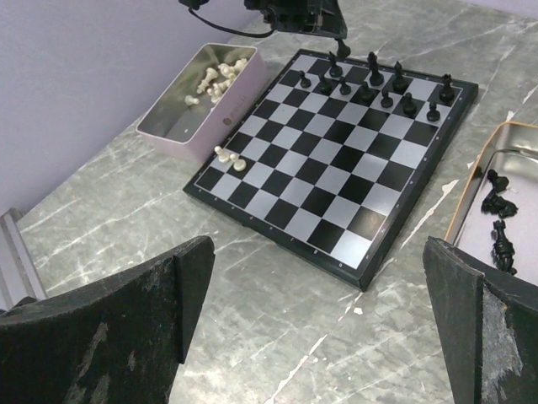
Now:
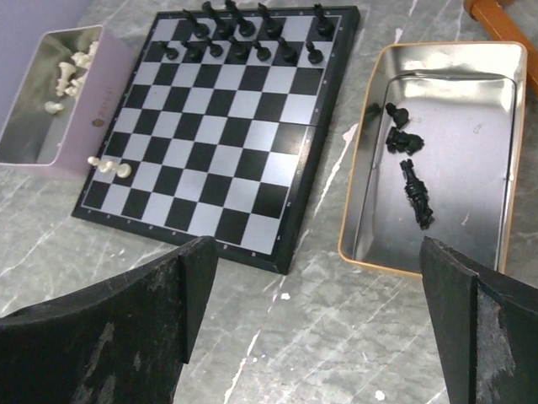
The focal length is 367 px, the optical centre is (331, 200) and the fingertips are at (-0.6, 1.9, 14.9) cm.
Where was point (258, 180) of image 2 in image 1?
[359, 204]
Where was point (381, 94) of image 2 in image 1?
[486, 160]
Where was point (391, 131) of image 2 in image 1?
[490, 193]
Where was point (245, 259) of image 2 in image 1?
[330, 267]
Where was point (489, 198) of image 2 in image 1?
out of view
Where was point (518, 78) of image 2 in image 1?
out of view
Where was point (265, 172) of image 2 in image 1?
[367, 198]
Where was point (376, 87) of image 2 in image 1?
[486, 153]
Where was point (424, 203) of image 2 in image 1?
[510, 262]
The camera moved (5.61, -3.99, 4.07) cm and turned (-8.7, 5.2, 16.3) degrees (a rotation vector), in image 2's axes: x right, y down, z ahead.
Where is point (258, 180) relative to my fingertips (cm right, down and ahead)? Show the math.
In image 1: (359, 204)
Lens distortion: small
Without the rotation = (359, 204) rotated by (8.7, -5.2, -16.3) degrees = (318, 145)
Shift in x = 318 − 258 = 60 px
Pixels from centre = 318 − 331 = -13 px
Depth = (focal length × move right − pixels from centre × move ahead) ÷ shift = (367 × 5.61 − (-13) × 4.07) ÷ 60 = (2058.87 − (-52.91)) ÷ 60 = 2111.78 ÷ 60 = 35.2 cm
Right of the camera = (x − centre x) × depth ÷ focal length = (258 − 331) × 35.2 ÷ 367 = -7.0 cm
Down from the camera = (y − centre y) × depth ÷ focal length = (180 − 200) × 35.2 ÷ 367 = -1.9 cm
From the fingertips = (right, down, depth) − fingertips = (-7.0, -1.9, 35.2) − (-0.6, 1.9, 14.9) = (-6.4, -3.8, 20.3) cm
Between the fingers? no
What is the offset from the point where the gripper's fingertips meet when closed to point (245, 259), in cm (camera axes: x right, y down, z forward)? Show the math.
In image 1: (330, 267)
Lens distortion: small
Without the rotation = (330, 267) rotated by (8.7, -5.2, -16.3) degrees = (308, 214)
Shift in x = 308 − 245 = 63 px
Pixels from centre = 308 − 331 = -23 px
Depth = (focal length × move right − pixels from centre × move ahead) ÷ shift = (367 × 5.61 − (-23) × 4.07) ÷ 63 = (2058.87 − (-93.61)) ÷ 63 = 2152.48 ÷ 63 = 34.2 cm
Right of the camera = (x − centre x) × depth ÷ focal length = (245 − 331) × 34.2 ÷ 367 = -8.0 cm
Down from the camera = (y − centre y) × depth ÷ focal length = (259 − 200) × 34.2 ÷ 367 = 5.5 cm
From the fingertips = (right, down, depth) − fingertips = (-8.0, 5.5, 34.2) − (-0.6, 1.9, 14.9) = (-7.4, 3.6, 19.3) cm
Between the fingers? no
